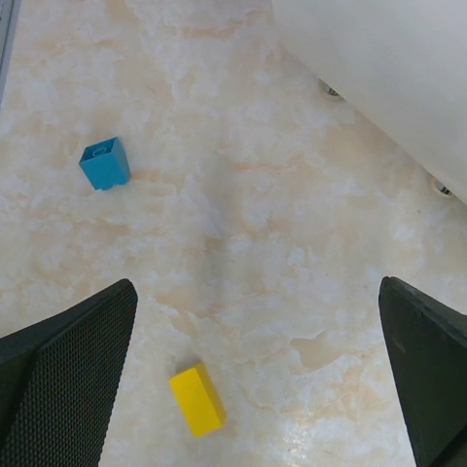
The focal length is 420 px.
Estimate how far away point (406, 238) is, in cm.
34.8
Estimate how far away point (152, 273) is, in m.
0.37
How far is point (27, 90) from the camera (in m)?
0.40
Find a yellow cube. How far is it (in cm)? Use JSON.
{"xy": [191, 384], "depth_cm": 33.0}
